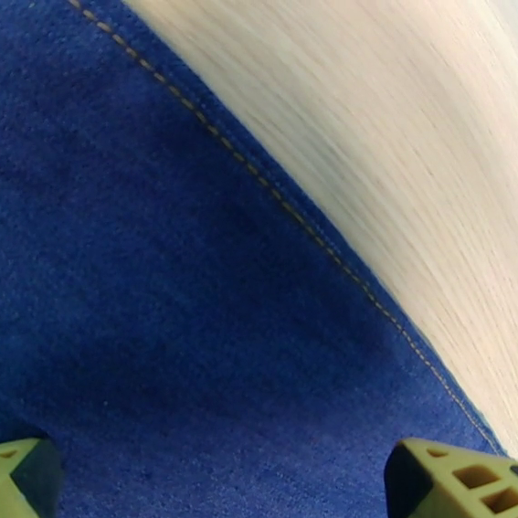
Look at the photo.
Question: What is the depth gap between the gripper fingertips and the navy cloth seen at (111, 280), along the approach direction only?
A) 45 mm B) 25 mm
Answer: B

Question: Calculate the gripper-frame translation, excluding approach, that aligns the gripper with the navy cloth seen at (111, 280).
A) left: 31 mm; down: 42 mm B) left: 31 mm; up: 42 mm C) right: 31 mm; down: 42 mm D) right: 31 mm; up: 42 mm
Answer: B

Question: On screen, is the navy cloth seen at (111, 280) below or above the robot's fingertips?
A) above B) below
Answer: A

